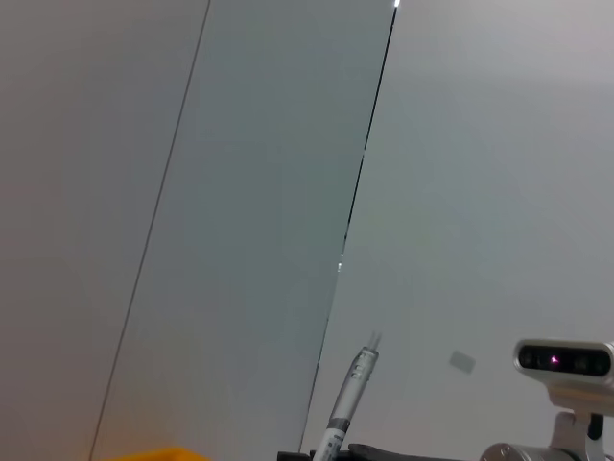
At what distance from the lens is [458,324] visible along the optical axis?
776 millimetres

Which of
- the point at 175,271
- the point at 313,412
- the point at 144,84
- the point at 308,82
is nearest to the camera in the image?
the point at 144,84

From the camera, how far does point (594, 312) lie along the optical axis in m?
0.71

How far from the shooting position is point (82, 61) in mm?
428

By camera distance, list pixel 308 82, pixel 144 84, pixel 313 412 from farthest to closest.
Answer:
pixel 313 412, pixel 308 82, pixel 144 84

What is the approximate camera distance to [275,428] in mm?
764

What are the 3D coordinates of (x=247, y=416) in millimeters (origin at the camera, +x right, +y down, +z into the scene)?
(-62, 218, 699)

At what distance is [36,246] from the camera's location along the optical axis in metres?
0.41

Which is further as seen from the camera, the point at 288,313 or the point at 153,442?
the point at 288,313

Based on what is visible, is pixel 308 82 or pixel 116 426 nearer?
pixel 116 426

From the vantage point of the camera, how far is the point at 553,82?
2.604 feet

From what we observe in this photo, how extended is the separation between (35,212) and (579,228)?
24.76 inches

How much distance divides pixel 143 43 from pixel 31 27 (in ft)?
0.34

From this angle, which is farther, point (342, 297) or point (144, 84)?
point (342, 297)

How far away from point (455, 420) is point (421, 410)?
44 mm

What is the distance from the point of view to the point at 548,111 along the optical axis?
78.7 centimetres

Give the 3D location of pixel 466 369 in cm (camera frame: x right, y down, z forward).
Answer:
(21.5, 17.6, 76.1)

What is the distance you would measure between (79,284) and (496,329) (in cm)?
52.6

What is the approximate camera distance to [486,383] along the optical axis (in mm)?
748

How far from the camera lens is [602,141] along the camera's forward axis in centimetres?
75.2

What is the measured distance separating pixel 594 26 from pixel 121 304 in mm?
705

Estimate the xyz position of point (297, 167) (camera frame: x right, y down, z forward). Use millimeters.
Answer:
(-3, -81, 719)

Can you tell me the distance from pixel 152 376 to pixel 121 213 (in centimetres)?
15.9
